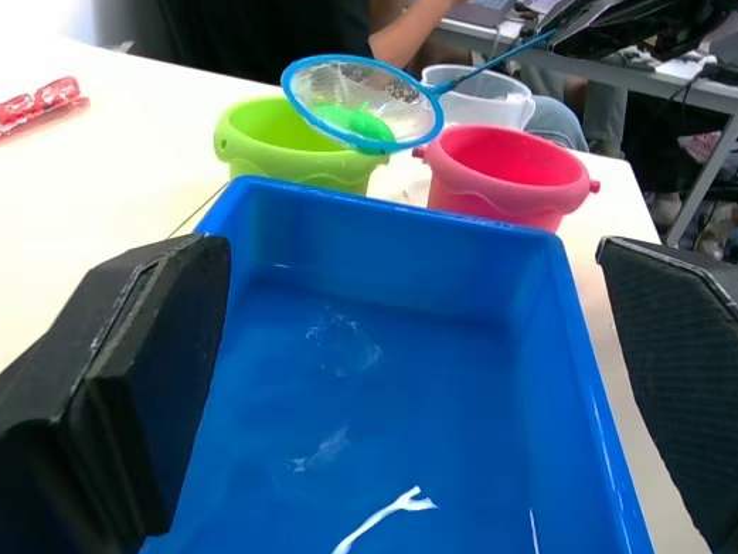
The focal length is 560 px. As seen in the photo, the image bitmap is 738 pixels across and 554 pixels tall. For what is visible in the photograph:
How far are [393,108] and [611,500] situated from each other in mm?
269

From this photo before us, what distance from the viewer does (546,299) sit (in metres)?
0.297

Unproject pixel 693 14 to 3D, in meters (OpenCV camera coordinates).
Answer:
(0.167, -0.135, 0.279)

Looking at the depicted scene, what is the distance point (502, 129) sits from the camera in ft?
1.312

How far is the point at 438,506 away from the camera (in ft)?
0.809

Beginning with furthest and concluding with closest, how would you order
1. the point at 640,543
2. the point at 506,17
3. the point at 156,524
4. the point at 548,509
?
the point at 506,17, the point at 548,509, the point at 640,543, the point at 156,524

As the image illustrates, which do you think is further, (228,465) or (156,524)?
(228,465)

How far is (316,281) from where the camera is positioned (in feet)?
1.161

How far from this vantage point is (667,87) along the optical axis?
1094 mm

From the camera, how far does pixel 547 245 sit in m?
0.317

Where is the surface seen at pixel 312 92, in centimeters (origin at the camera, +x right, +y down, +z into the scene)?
(-3.7, -11.9, 35.9)

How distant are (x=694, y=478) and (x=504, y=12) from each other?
133.1 cm

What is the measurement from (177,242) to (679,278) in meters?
0.071

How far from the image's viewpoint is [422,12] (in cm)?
94.7

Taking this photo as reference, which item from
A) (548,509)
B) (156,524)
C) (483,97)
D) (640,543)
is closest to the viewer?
(156,524)

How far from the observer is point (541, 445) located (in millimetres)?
255

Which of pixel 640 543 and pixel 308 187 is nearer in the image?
pixel 640 543

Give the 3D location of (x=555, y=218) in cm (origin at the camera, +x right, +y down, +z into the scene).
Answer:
(12.4, -3.9, 36.7)

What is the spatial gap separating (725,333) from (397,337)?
274mm

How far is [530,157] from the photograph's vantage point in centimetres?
40.6

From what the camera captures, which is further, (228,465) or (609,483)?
(228,465)

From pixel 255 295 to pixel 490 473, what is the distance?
0.583 feet

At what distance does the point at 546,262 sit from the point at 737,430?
259 mm
